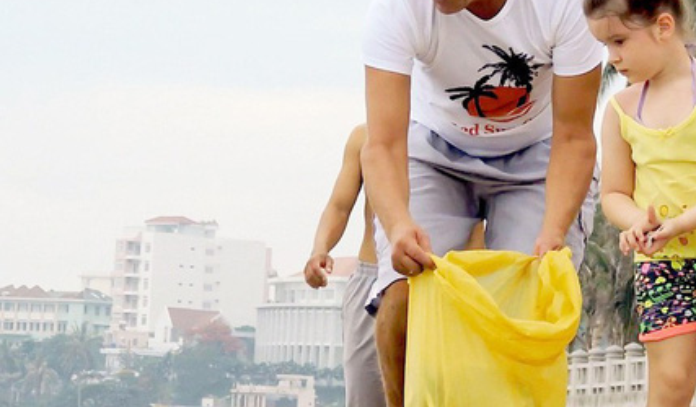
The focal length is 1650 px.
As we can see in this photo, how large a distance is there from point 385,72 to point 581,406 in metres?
35.7

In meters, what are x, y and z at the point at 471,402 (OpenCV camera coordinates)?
(0.33, 0.53, 4.32)

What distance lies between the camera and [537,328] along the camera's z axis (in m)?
4.33

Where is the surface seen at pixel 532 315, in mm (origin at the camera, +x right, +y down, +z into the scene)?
(517, 314, 4599)

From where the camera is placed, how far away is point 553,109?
4.86m

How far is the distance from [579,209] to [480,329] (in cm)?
79

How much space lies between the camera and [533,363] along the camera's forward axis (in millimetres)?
4363

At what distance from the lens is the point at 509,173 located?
5073 mm

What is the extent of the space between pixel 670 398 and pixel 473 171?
935 millimetres

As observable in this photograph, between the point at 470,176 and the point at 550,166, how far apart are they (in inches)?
12.8

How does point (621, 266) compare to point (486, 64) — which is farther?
point (621, 266)

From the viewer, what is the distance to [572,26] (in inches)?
190

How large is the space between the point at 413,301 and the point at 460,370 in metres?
0.32

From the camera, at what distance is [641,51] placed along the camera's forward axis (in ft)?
15.8

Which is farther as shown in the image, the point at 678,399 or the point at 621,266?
the point at 621,266

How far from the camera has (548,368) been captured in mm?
4404

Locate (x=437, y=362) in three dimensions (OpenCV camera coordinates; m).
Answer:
(0.24, 0.42, 4.36)

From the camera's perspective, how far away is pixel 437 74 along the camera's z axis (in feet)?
16.2

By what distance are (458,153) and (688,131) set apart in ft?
2.42

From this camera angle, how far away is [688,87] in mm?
4850

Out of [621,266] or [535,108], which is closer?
[535,108]
